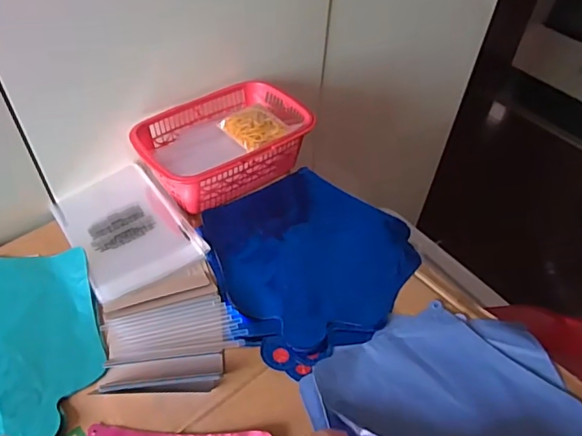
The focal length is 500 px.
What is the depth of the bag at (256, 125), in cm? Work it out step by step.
Edge pixels: (219, 123), (292, 128)
Actual span ~ 9.3 cm
Apparent span = sqrt((292 - 219)**2 + (128 - 123)**2) = 73 px
Depth = focal length * actual span / apparent span = 500 * 9.3 / 73 = 63.7 cm
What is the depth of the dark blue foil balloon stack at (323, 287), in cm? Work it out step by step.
Edge pixels: (228, 311), (409, 228)
Actual span ~ 23.3 cm
Apparent span = sqrt((409 - 228)**2 + (311 - 228)**2) = 199 px
Depth = focal length * actual span / apparent span = 500 * 23.3 / 199 = 58.5 cm
